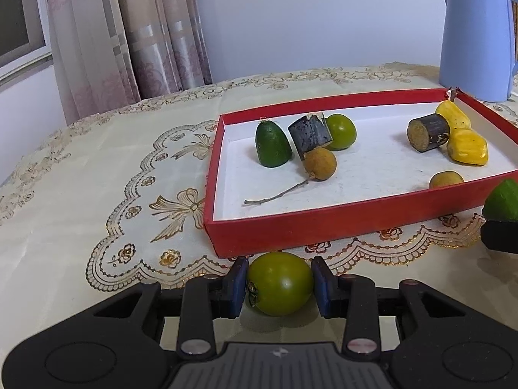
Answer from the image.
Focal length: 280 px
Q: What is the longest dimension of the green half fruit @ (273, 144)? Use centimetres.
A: Approximately 4.5 cm
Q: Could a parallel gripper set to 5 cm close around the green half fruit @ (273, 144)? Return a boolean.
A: True
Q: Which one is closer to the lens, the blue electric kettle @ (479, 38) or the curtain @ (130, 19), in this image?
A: The blue electric kettle
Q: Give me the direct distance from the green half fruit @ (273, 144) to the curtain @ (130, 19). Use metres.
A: Approximately 0.808 m
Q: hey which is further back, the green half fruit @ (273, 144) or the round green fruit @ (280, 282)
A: The green half fruit
